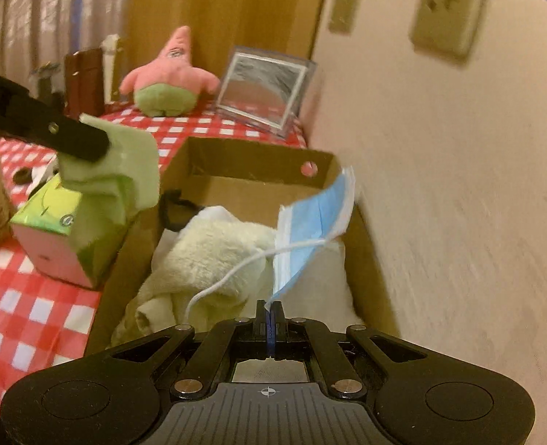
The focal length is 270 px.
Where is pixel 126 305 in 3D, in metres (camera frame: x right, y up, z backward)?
(-0.113, -0.062, -0.181)

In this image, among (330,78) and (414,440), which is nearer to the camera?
(414,440)

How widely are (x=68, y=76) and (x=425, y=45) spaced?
736mm

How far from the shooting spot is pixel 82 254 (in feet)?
0.631

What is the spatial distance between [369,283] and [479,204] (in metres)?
0.132

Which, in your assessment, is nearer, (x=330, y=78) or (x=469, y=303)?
(x=469, y=303)

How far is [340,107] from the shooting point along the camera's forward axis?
1.251 feet

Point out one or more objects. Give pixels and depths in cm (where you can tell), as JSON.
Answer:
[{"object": "blue face mask", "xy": [315, 216]}, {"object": "green tissue pack", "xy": [53, 216], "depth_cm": 17.9}, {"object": "pale green cloth", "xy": [122, 165]}]

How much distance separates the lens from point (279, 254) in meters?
0.197

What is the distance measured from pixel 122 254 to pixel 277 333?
151 mm

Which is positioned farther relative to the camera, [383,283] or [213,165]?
[213,165]

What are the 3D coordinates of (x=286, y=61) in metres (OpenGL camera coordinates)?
(0.027, 0.328, -0.488)

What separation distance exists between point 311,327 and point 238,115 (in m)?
0.561

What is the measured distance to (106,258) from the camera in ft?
0.774

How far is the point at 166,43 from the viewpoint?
54.5 centimetres

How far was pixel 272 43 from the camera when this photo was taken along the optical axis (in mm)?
594

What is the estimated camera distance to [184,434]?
0.037 metres

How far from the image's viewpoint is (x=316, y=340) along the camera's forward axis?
0.077 metres
